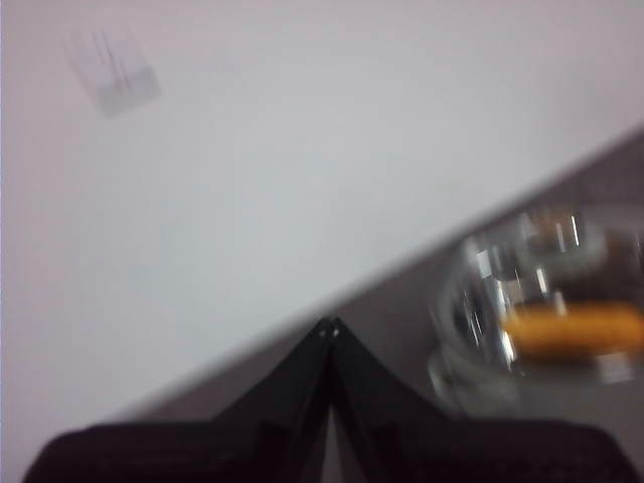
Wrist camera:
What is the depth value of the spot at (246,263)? About 0.770 metres
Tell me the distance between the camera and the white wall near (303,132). About 0.754 metres
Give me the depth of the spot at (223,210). About 0.741 metres
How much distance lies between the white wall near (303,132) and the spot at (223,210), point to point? About 0.183 metres
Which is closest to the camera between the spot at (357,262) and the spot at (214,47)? The spot at (214,47)
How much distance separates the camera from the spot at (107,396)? About 0.748 metres
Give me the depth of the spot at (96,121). About 0.661 metres
